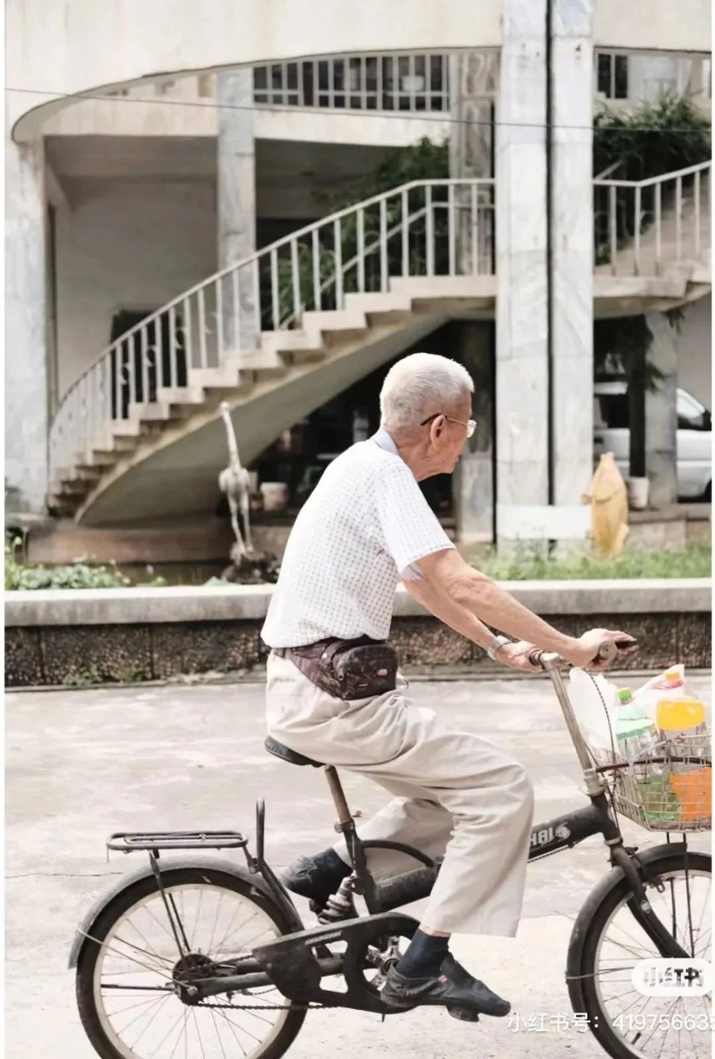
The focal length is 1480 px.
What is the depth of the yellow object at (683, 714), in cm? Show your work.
Opposite edges: (655, 714), (705, 714)
Actual size ≈ 10.4 cm
Apparent size = 705 - 655 = 50 px
Distance from the camera = focal length × actual size / apparent size = 1480 × 10.4 / 50 = 307.8 cm
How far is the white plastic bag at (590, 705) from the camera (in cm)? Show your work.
Opposite edges: (595, 673), (594, 751)
Actual size ≈ 16.5 cm
Apparent size = √((595 - 594)² + (751 - 673)²) = 78 px
Distance from the camera = focal length × actual size / apparent size = 1480 × 16.5 / 78 = 313.1 cm
